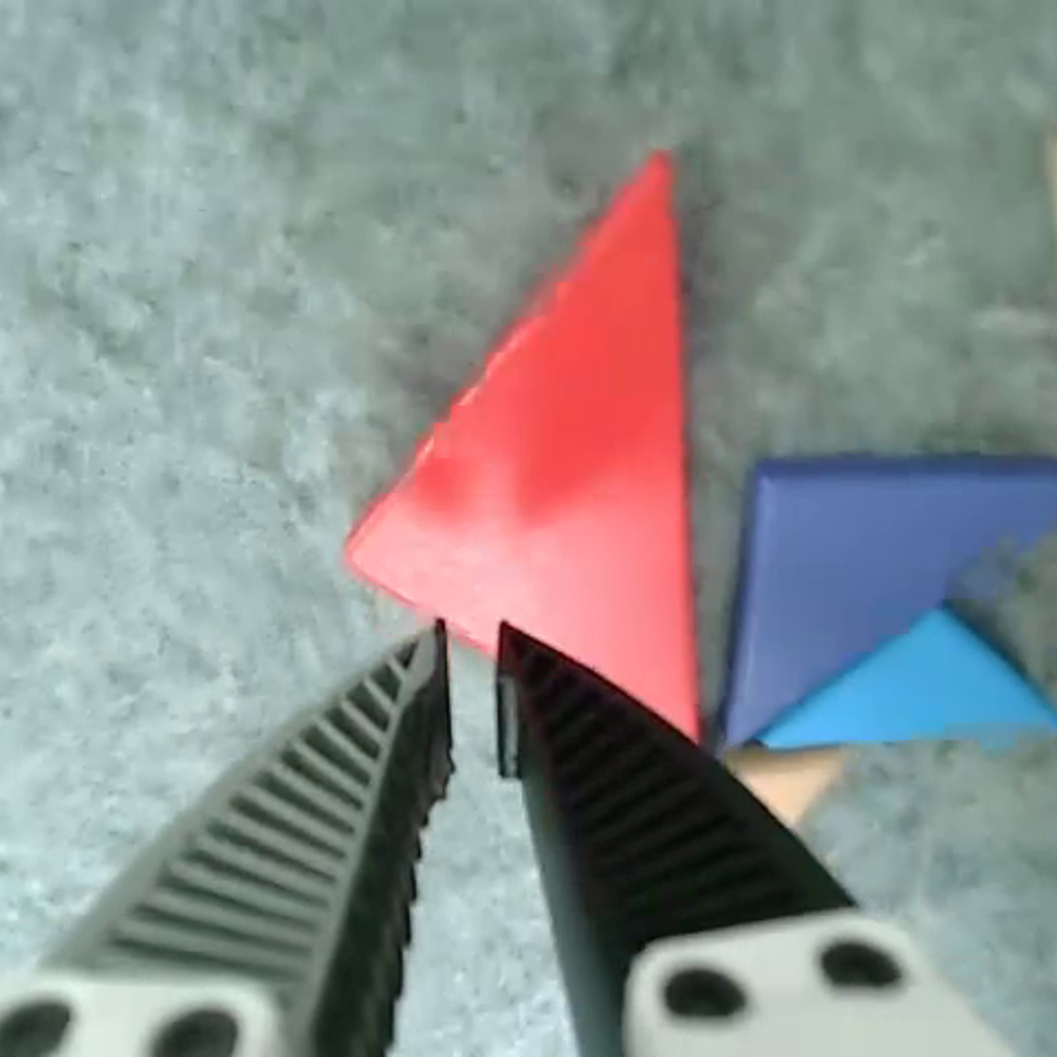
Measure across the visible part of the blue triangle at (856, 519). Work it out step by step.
Physical size ≈ 2.8 cm
Opposite edges: (814, 458), (920, 613)
Size in the image = √((920 - 814)² + (613 - 458)²) = 188 px
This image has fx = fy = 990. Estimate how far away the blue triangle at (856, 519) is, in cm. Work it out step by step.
Distance = focal length · physical size / size in the image = 990 · 2.8 / 188 = 14.7 cm
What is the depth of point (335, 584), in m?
0.15
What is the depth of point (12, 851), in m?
0.17
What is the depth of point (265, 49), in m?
0.12
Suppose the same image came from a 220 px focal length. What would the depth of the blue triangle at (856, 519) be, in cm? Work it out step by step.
Distance = focal length · physical size / size in the image = 220 · 2.8 / 188 = 3.3 cm
